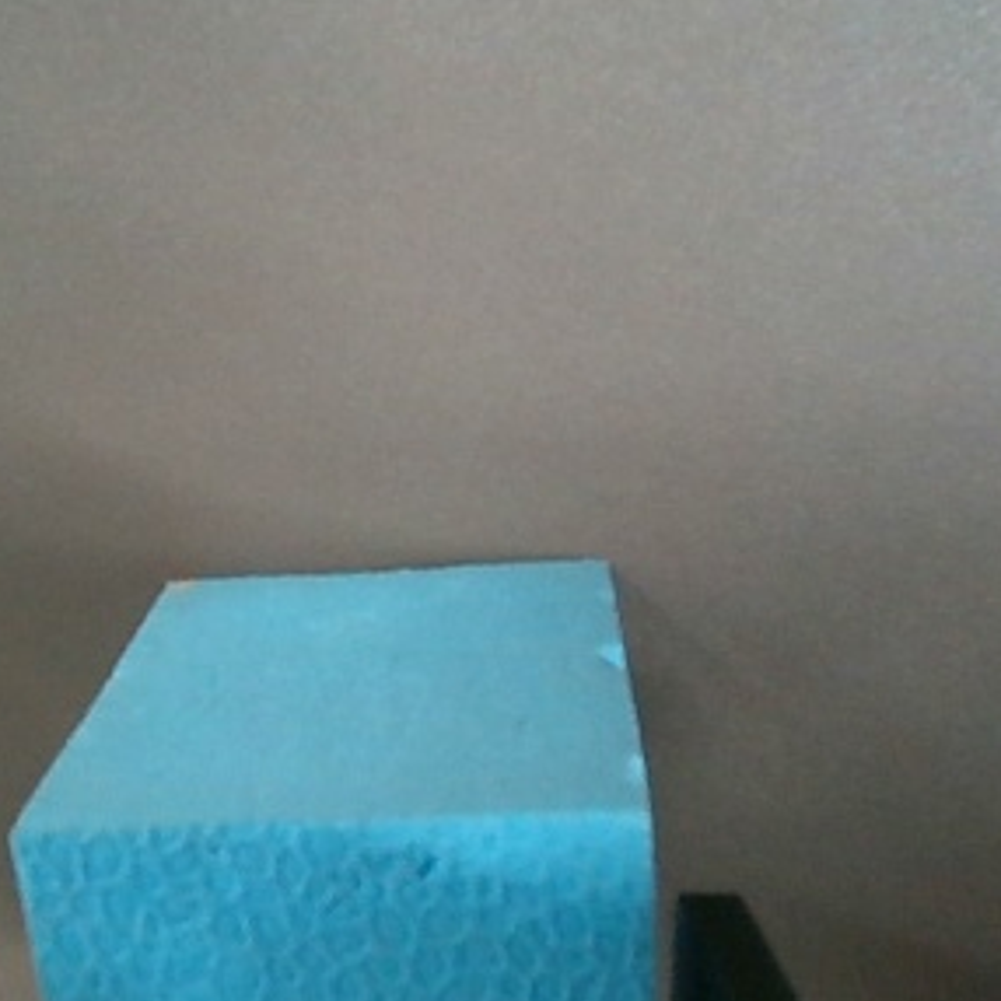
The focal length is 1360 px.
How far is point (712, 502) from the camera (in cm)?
17.1
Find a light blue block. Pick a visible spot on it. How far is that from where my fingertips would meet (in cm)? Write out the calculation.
Where the fingertips would meet: at (296, 968), depth ≈ 16.4 cm
Light blue block: at (337, 841), depth ≈ 12.1 cm
Forward = object depth - fingertip depth = 12.1 - 16.4 = -4.3 cm
Right of the fingertips ≈ 0.6 cm
Down from the fingertips ≈ -2.8 cm
Distance = √(forward² + right² + down²) = √((-4.3)² + 0.6² + (-2.8)²) = 5.2 cm
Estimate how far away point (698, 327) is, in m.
0.165
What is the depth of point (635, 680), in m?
0.180
